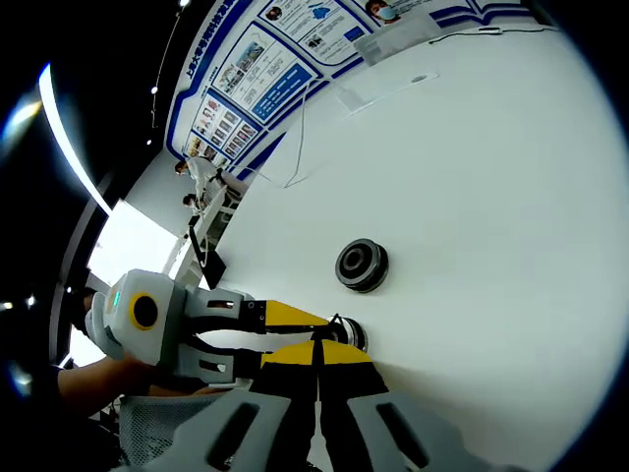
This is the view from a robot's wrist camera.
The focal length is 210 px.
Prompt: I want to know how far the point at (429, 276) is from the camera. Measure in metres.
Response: ~0.128 m.

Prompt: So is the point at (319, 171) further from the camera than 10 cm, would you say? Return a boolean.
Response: True

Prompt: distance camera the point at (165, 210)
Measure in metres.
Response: ~3.324 m.

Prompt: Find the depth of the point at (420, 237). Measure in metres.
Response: ~0.150 m.

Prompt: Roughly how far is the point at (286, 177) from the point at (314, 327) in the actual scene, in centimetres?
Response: ~40.5 cm.

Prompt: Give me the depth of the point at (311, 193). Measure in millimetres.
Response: ~329 mm.

